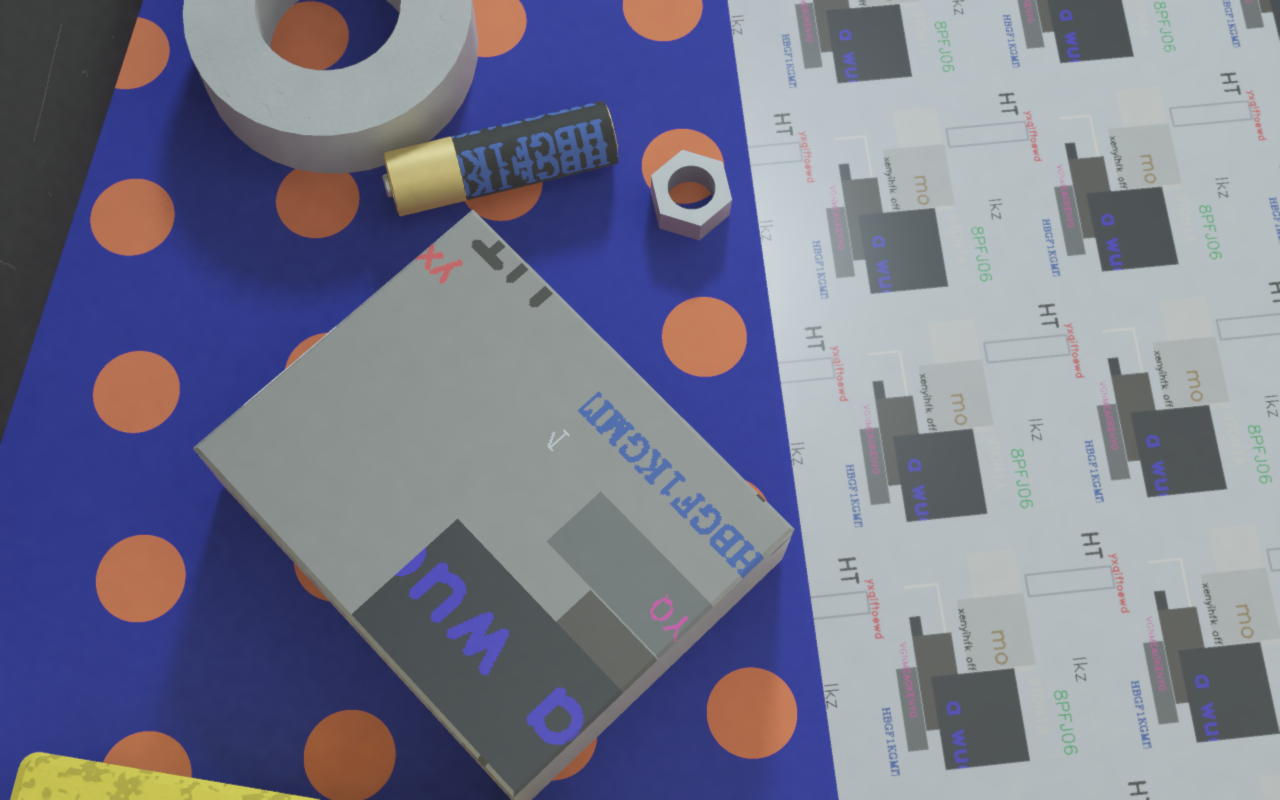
How far from the camera would you say the box at column 497, row 504 is (m)? Answer in JSON. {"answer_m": 0.344}
How far from the camera would you say point column 965, row 422 is (m)? Answer in JSON. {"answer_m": 1.168}
How far from the camera would you say point column 814, row 534 is (m)? Answer in JSON. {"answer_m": 1.144}
How far from the camera would you say the battery at column 500, row 158 is (m)? Answer in JSON. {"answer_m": 0.383}
How far from the camera would you say the nut at column 696, row 173 is (m)? Answer in JSON. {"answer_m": 0.392}
How far from the camera would you say point column 877, row 789 is (m)? Answer in JSON. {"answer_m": 1.095}
In this image, which is closer: point column 754, row 180 or point column 648, row 445? Answer in JSON. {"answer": "point column 648, row 445"}
please estimate depth for point column 156, row 3
Report lengths in m. Answer in JSON. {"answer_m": 0.408}
